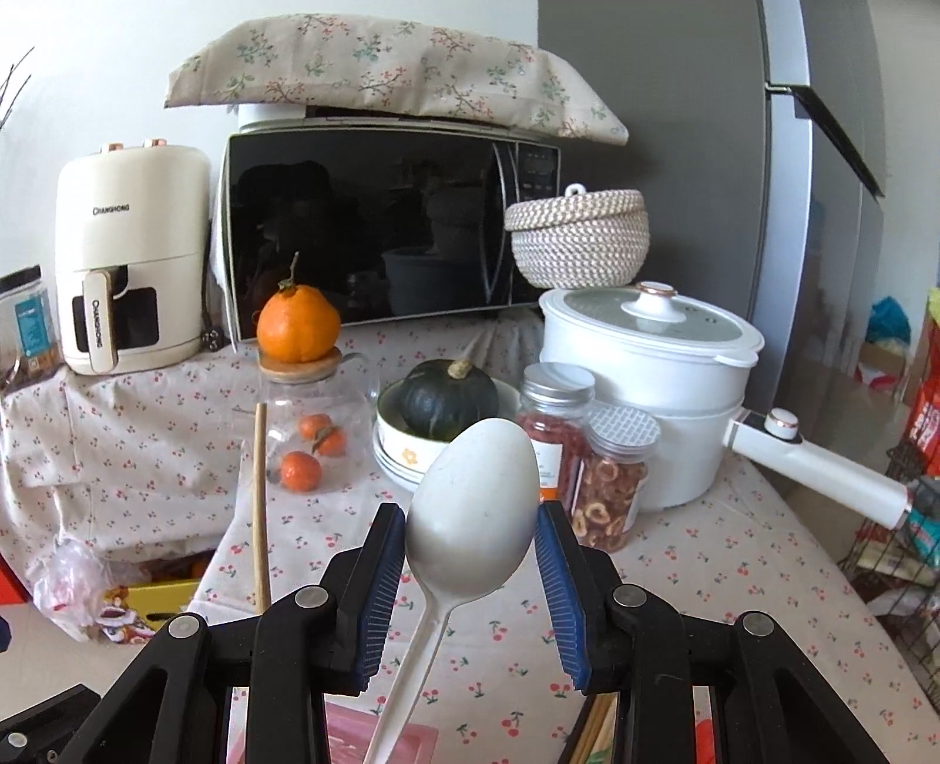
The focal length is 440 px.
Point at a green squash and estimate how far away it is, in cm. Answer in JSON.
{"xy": [445, 396], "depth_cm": 40.9}
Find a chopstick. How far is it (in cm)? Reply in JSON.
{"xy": [259, 502], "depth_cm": 14.8}
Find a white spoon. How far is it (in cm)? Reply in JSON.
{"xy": [474, 505], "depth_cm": 9.6}
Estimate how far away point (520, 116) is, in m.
0.48
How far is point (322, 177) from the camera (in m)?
0.43
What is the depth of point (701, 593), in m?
0.31
